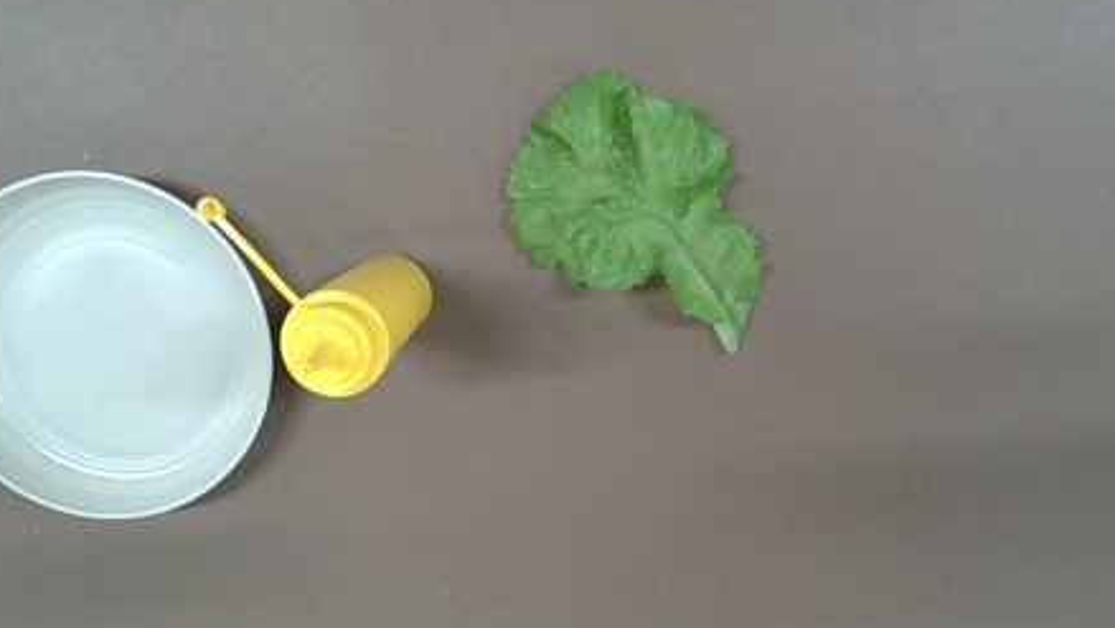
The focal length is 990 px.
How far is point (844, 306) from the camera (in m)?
0.557
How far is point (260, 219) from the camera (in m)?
0.552
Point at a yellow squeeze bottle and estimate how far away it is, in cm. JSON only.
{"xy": [356, 326], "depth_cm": 41.2}
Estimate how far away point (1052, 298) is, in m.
0.554
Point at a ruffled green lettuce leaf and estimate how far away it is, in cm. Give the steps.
Pixel: (633, 199)
Edges: (521, 147), (761, 251)
Apparent span = sqrt((761 - 521)^2 + (251 - 147)^2) = 262 px
Physical span ≈ 14.4 cm
Distance = focal length * physical span / apparent span = 990 * 14.4 / 262 = 54.4 cm
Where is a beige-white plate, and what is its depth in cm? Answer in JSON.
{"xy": [100, 344], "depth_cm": 56.1}
